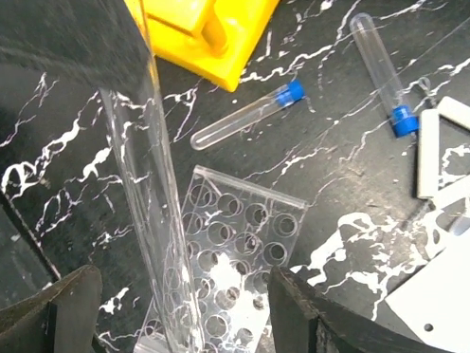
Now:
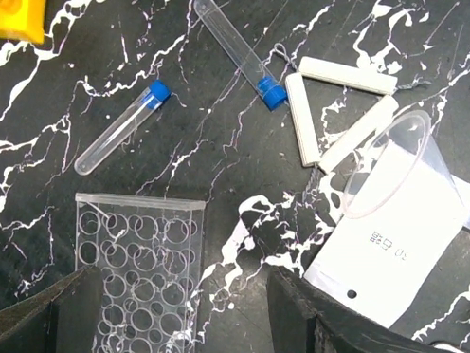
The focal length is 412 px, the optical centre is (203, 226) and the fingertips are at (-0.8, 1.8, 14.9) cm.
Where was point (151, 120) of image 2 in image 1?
[276, 115]
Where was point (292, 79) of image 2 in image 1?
[428, 114]
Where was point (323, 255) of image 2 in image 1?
[410, 285]
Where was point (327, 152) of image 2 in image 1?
[441, 190]
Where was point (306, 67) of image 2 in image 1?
[444, 107]
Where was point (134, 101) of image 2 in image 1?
[267, 93]
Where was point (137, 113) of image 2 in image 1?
[266, 106]
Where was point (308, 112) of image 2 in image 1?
[436, 148]
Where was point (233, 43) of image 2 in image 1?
[378, 65]
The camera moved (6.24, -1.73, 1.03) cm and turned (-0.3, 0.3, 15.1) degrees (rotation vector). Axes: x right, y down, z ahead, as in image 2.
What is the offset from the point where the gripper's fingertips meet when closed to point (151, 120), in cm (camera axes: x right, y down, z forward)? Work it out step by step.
In image 1: (276, 115)
Lens distortion: small
Corrected for the turn = (276, 115) rotated by (0.3, -0.3, -15.1) degrees = (242, 98)
Parallax in x = 242 − 151 = 91 px
Pixels from centre = 242 − 203 = 39 px
Depth = (focal length × move right − pixels from centre × move ahead) ÷ parallax = (412 × 6.24 − 39 × 1.03) ÷ 91 = (2570.88 − 40.17) ÷ 91 = 2530.71 ÷ 91 = 27.8 cm
Right of the camera = (x − centre x) × depth ÷ focal length = (151 − 203) × 27.8 ÷ 412 = -3.5 cm
Down from the camera = (y − centre y) × depth ÷ focal length = (120 − 226) × 27.8 ÷ 412 = -7.2 cm
From the fingertips = (right, down, depth) − fingertips = (-3.5, -7.2, 27.8) − (-0.8, 1.8, 14.9) = (-2.7, -9.0, 12.9) cm
If I closed now, would that point be between the fingertips? no
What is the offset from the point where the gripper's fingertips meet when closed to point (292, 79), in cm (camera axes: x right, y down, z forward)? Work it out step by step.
In image 1: (428, 114)
Lens distortion: small
Corrected for the turn = (428, 114) rotated by (0.3, -0.3, -15.1) degrees = (388, 58)
Parallax in x = 388 − 292 = 96 px
Pixels from centre = 388 − 203 = 185 px
Depth = (focal length × move right − pixels from centre × move ahead) ÷ parallax = (412 × 6.24 − 185 × 1.03) ÷ 96 = (2570.88 − 190.55) ÷ 96 = 2380.33 ÷ 96 = 24.8 cm
Right of the camera = (x − centre x) × depth ÷ focal length = (292 − 203) × 24.8 ÷ 412 = 5.4 cm
Down from the camera = (y − centre y) × depth ÷ focal length = (79 − 226) × 24.8 ÷ 412 = -8.8 cm
From the fingertips = (right, down, depth) − fingertips = (5.4, -8.8, 24.8) − (-0.8, 1.8, 14.9) = (6.2, -10.6, 9.9) cm
If I closed now, would that point be between the fingertips? no
